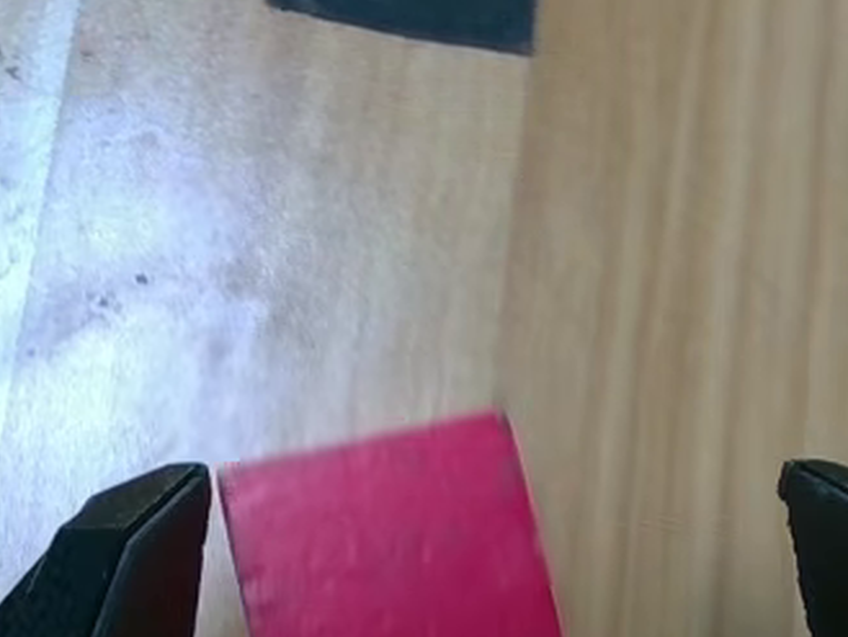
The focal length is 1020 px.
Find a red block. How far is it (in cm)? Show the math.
Position in the image: (393, 586)
Edges: (245, 621), (545, 557)
Apparent span = √((545 - 245)² + (621 - 557)²) = 307 px
Actual span ≈ 3.8 cm
Depth = focal length · actual span / apparent span = 1020 · 3.8 / 307 = 12.6 cm
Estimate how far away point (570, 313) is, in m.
0.173
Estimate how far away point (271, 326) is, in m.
0.167
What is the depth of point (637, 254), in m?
0.176
